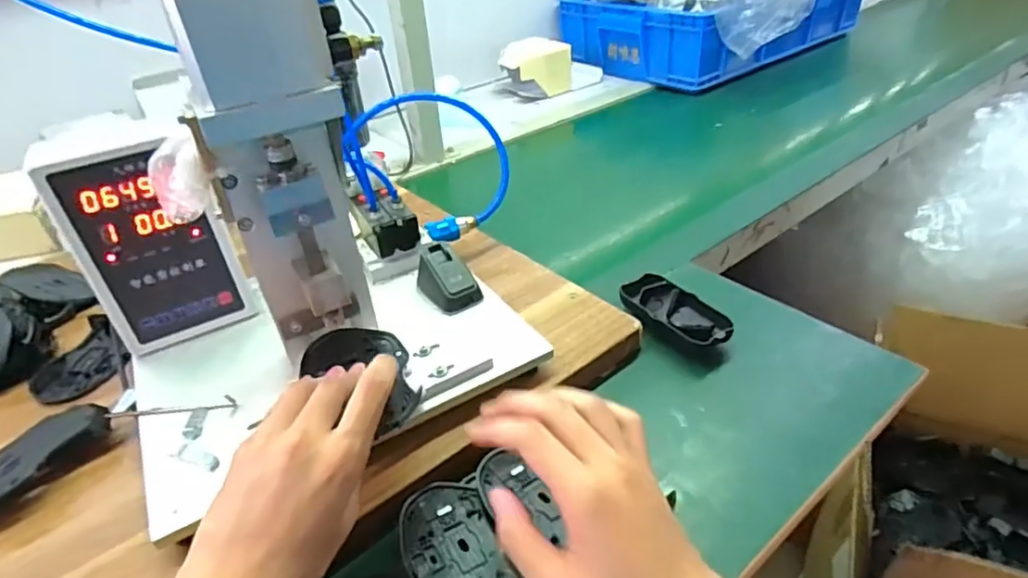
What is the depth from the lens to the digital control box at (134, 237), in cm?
48.9
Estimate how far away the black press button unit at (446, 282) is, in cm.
54.6
